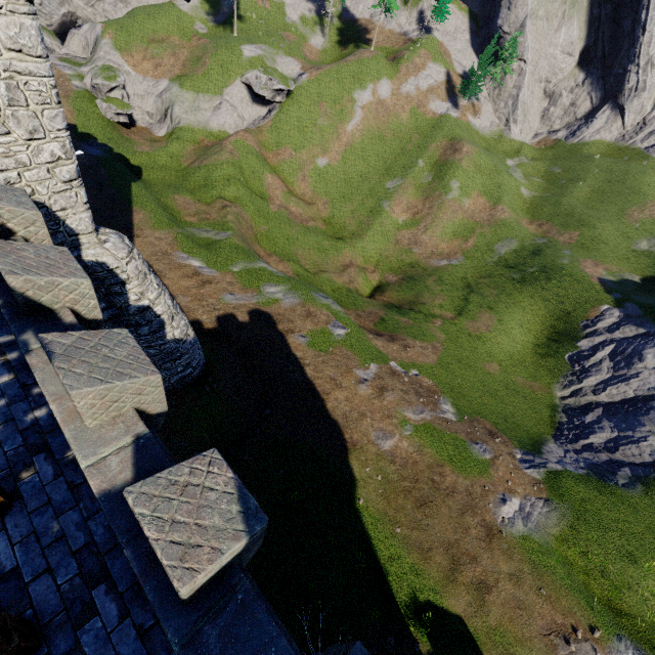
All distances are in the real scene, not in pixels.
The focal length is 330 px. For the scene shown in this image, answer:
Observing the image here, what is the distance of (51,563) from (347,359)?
68.5 feet

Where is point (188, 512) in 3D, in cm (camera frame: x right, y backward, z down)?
(-171, -403, 227)

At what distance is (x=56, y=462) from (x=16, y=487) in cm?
57

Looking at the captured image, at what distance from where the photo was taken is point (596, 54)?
58.7m

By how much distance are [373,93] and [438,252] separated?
29.7 m

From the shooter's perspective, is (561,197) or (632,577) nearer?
(632,577)

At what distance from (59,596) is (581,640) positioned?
20553 millimetres

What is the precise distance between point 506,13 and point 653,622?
265 ft

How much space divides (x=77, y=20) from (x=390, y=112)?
52.1 metres

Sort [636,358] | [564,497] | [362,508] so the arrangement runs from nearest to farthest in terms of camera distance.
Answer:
[362,508]
[564,497]
[636,358]

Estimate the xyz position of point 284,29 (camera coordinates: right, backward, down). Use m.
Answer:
(-7.52, -56.62, -51.58)

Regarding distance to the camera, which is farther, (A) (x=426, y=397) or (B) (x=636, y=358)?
(B) (x=636, y=358)

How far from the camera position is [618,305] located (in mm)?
35125

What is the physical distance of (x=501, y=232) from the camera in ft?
154

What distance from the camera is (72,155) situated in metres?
10.0

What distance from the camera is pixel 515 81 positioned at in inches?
2296

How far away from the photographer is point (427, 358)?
101 ft

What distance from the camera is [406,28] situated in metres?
60.2

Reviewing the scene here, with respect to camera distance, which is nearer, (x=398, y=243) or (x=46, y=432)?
(x=46, y=432)

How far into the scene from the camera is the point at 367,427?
20938 mm

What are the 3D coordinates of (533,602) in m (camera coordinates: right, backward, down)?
(9.63, -15.29, 12.83)

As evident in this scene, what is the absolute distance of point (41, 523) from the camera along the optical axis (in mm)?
5062

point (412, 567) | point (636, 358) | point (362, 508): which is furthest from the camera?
point (636, 358)
